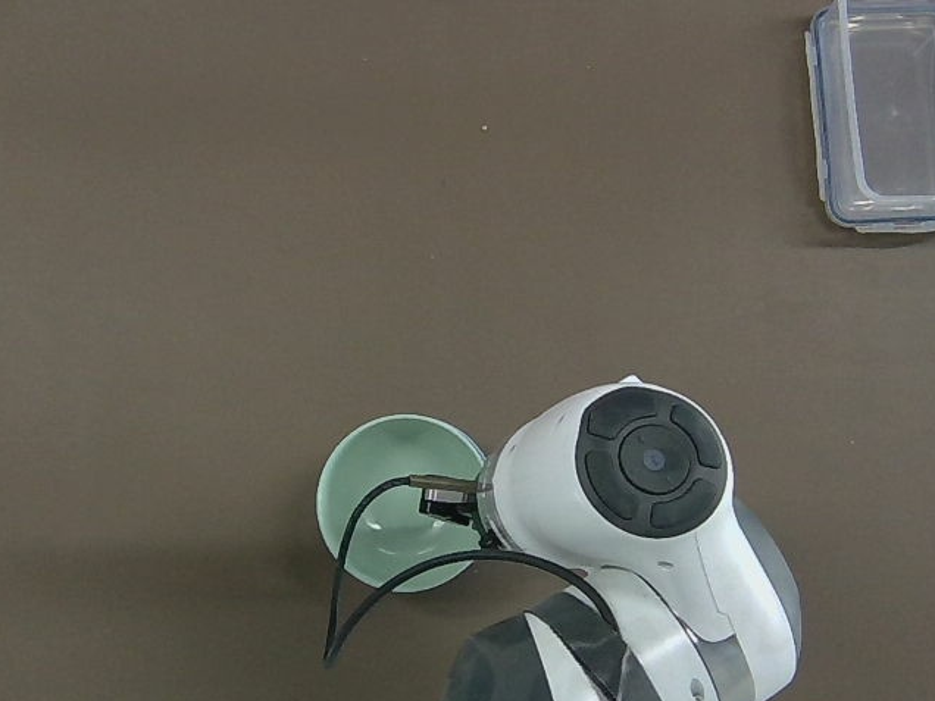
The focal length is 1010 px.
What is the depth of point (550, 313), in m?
0.869
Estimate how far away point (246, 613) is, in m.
0.840
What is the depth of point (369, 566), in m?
0.788
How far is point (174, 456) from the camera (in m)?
0.850
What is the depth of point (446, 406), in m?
0.856
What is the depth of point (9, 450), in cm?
84.9
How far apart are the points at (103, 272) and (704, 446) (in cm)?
60.6
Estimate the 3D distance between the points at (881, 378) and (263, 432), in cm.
52.5
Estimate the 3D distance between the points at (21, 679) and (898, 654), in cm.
72.6
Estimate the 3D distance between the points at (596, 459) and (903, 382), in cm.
52.5
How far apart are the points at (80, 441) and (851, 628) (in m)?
0.665
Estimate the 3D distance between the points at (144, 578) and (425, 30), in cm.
53.4
